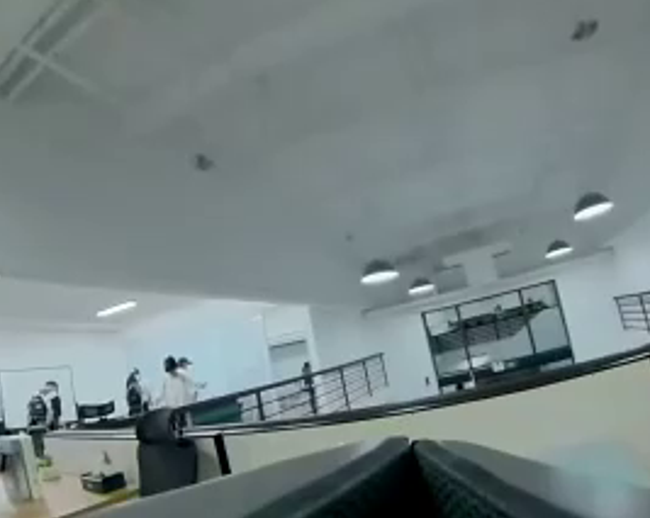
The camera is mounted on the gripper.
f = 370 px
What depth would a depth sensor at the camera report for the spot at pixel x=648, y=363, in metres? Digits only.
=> 0.93
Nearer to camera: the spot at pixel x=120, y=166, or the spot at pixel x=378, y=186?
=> spot at pixel x=120, y=166
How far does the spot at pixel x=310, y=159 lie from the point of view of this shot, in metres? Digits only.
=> 4.29
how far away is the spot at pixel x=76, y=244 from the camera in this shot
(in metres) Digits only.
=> 2.88
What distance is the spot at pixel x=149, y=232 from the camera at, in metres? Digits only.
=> 3.56
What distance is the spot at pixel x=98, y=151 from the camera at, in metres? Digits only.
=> 3.11
